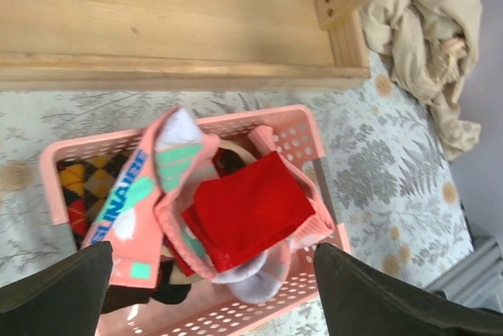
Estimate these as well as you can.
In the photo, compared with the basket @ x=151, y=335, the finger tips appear higher.
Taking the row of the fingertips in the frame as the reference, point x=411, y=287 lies below it.
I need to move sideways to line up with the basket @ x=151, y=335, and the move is 0.068 metres left.
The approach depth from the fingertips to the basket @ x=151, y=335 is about 0.053 metres.
